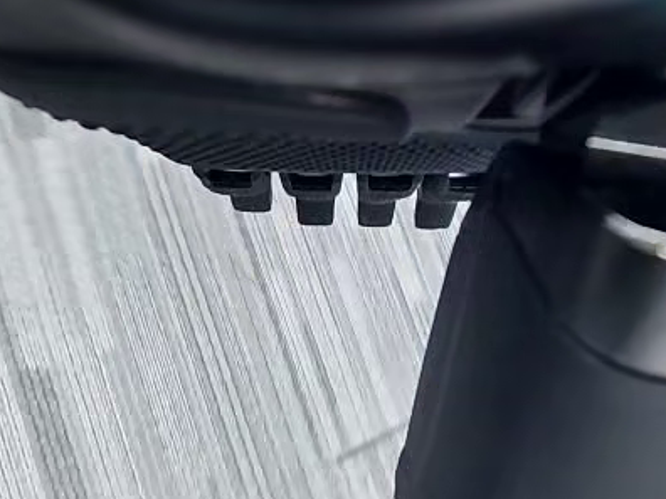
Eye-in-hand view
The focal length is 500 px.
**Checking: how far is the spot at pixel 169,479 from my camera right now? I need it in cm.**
56.8cm

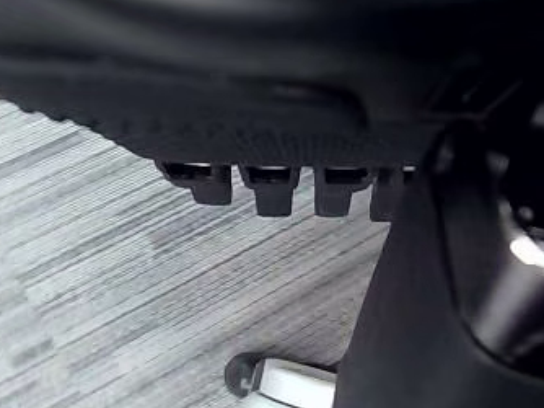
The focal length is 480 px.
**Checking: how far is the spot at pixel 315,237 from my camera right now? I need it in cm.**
62.4cm

